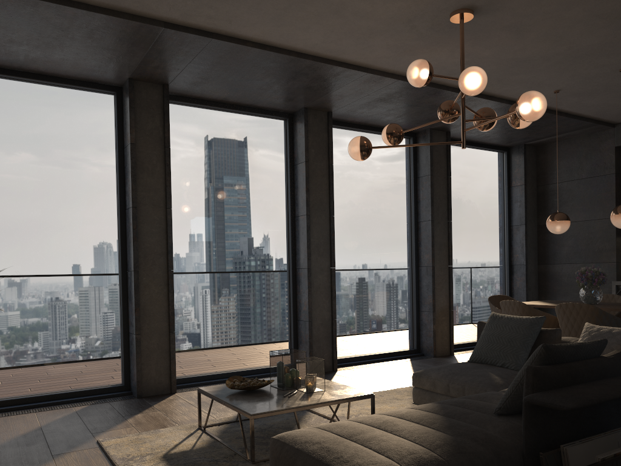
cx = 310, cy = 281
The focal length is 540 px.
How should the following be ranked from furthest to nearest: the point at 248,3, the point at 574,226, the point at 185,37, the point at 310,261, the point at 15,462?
the point at 574,226 > the point at 310,261 > the point at 185,37 > the point at 248,3 > the point at 15,462

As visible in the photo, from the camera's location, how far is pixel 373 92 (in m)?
5.56

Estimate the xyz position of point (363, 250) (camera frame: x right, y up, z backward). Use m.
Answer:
(0.68, 0.40, -6.81)

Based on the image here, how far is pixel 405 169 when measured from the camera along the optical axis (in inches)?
282

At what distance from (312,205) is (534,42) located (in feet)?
8.85

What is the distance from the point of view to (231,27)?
4.12 m

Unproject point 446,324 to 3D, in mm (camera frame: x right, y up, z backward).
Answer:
(1824, -568, -7208)

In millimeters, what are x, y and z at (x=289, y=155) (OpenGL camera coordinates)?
(-242, 1471, -6202)

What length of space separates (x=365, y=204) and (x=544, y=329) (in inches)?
126

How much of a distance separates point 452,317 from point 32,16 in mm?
5706

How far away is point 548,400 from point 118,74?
14.8 feet

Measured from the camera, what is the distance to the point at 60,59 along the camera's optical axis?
14.9 ft

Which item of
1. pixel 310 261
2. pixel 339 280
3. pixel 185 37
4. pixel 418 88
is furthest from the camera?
pixel 339 280

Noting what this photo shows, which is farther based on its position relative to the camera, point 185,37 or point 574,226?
point 574,226

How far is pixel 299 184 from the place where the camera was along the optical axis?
612 cm

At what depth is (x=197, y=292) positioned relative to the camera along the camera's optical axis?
18.6ft

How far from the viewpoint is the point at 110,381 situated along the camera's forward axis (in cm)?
521

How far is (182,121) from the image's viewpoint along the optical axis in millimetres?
5577

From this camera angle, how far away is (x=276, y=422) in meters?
4.07

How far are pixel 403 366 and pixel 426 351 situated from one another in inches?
32.2

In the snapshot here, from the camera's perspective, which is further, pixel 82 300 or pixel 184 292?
pixel 184 292

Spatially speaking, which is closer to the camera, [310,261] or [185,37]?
[185,37]

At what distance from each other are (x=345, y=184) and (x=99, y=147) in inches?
114
